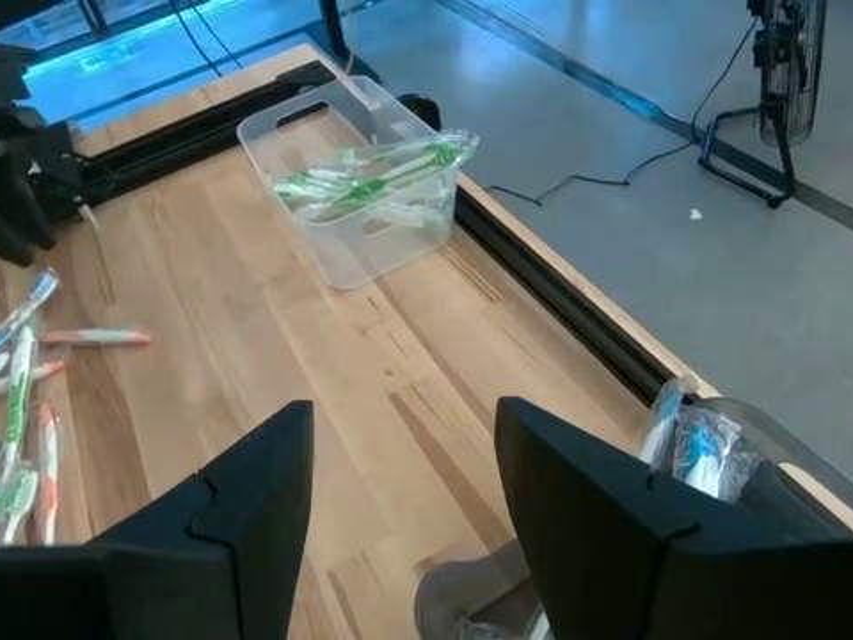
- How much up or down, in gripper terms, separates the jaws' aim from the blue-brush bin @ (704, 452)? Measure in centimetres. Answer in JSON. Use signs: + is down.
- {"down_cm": 9.4}
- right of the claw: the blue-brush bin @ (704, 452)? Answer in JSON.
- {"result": true}
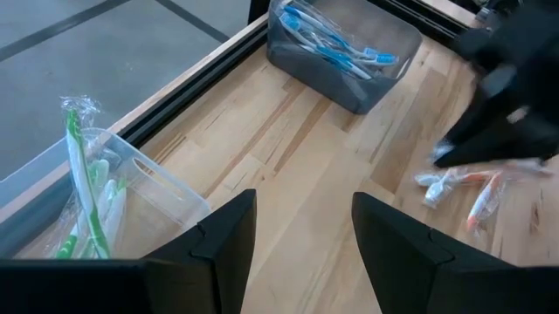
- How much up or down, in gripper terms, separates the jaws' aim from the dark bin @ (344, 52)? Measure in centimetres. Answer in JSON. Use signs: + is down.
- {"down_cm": -6.1}
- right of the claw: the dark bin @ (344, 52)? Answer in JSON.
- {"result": true}
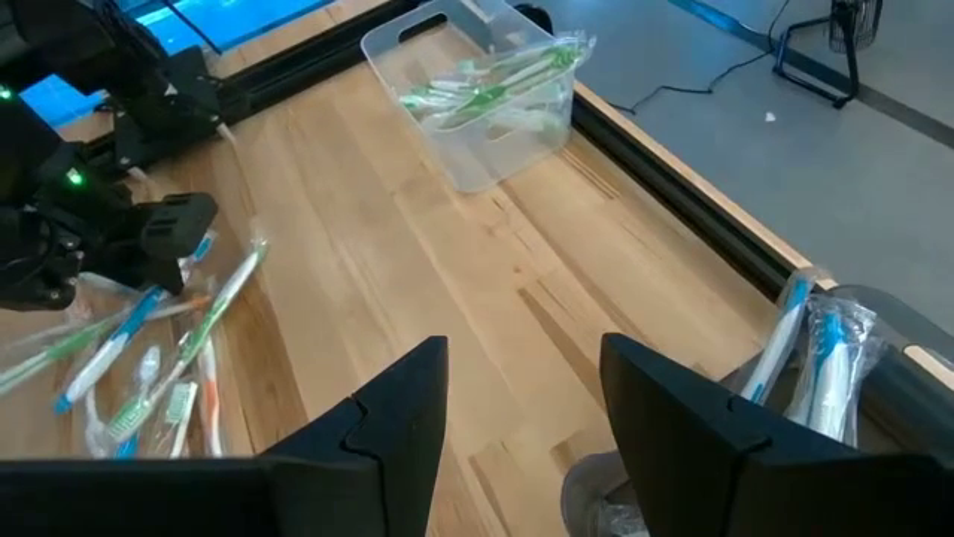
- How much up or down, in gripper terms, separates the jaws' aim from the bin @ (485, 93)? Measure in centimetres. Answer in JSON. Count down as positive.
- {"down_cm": -5.2}
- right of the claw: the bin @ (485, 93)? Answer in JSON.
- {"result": false}
